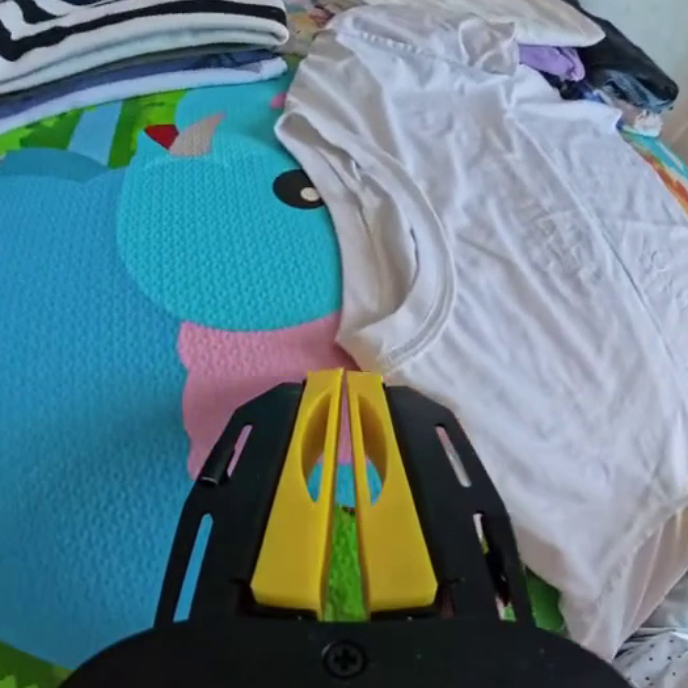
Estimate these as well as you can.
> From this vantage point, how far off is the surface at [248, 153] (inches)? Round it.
11in
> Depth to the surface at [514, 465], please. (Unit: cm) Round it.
21cm
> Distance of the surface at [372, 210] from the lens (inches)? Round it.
11in
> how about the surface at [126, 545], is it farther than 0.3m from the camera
No
